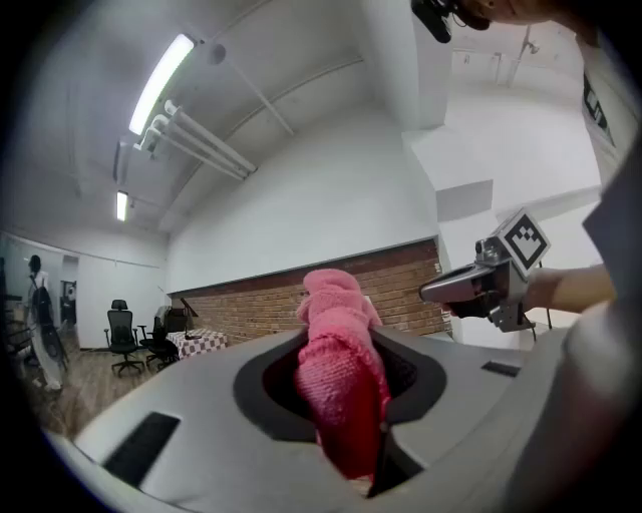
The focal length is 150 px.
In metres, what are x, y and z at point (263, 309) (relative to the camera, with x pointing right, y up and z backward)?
(-0.680, -0.585, -1.440)

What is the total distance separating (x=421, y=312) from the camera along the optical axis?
0.91 meters

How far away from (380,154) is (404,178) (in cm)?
30.6

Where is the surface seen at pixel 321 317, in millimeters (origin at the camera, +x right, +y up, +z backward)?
(-5, -41, -92)

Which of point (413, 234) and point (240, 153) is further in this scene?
point (240, 153)

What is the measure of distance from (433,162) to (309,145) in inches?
48.43

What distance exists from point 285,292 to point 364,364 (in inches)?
55.33

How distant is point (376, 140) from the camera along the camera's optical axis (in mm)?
1090

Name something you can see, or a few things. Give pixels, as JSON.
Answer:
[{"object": "cloth", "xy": [339, 391]}]

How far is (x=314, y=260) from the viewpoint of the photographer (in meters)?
1.15

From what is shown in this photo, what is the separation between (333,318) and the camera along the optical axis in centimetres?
8.8

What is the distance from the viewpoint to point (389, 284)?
3.393ft

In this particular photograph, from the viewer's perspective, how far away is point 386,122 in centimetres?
107.8

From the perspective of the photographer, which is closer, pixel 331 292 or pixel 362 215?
pixel 331 292

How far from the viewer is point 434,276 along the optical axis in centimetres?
91.8

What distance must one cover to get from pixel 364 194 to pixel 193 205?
3.32 metres

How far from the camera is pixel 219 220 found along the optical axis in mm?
1842

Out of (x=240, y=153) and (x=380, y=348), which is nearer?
(x=380, y=348)
